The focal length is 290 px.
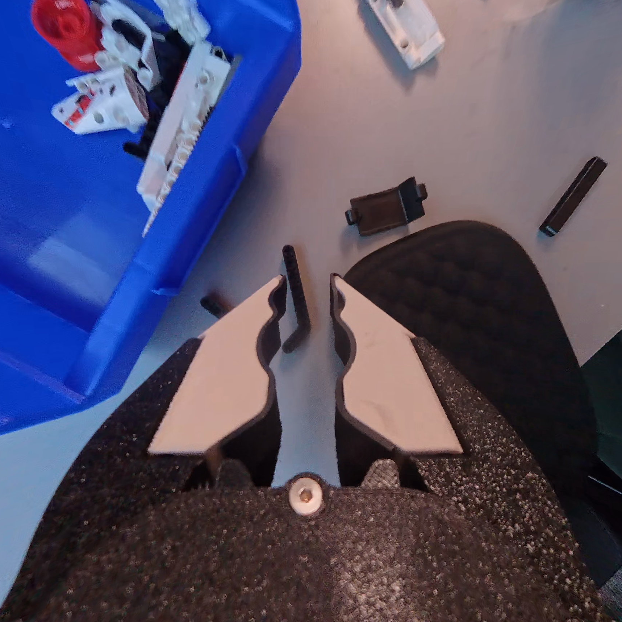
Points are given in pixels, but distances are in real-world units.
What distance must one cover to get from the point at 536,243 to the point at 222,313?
0.202 metres

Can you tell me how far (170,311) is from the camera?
0.185 metres

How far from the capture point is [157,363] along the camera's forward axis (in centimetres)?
18.5

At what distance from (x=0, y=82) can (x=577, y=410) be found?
0.396m

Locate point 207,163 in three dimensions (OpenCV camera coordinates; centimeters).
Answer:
(-4.7, -6.7, 13.3)

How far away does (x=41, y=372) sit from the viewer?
0.444 ft

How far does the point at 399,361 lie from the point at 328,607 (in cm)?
5.9

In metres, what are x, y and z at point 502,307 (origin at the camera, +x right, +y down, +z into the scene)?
(0.109, -0.002, 0.165)

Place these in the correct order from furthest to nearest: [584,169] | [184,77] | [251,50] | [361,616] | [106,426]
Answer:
1. [584,169]
2. [184,77]
3. [251,50]
4. [106,426]
5. [361,616]

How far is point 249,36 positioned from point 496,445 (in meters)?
0.200

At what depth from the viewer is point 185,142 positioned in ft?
0.512

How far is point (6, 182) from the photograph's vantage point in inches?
7.14

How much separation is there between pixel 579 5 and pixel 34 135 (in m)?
0.347

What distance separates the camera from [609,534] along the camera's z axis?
26.0 cm

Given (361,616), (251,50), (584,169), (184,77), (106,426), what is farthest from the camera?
(584,169)

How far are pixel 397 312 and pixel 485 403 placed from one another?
95 millimetres

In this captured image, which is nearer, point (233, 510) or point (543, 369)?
point (233, 510)

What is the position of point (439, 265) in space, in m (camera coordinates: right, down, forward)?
(0.074, -0.026, 0.166)

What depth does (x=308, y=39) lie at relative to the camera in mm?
183

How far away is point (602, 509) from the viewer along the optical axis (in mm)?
313

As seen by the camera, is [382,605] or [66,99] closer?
[382,605]

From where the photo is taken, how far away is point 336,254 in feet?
0.607

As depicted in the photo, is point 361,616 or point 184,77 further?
point 184,77
